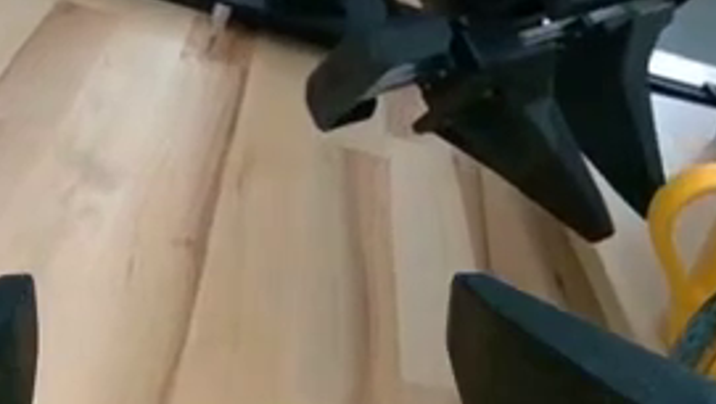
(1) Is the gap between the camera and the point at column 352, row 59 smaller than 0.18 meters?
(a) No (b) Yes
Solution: (a) No
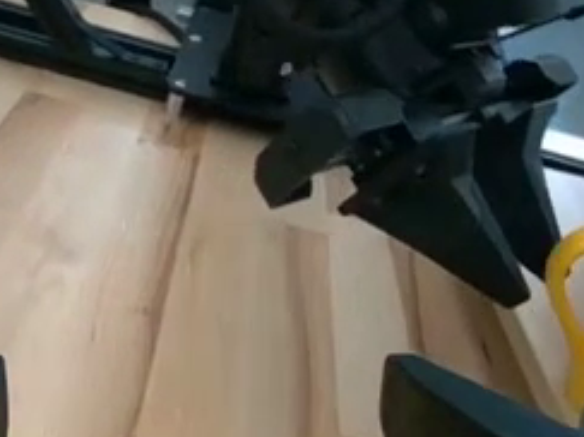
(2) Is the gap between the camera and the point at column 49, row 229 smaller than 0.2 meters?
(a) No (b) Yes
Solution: (a) No
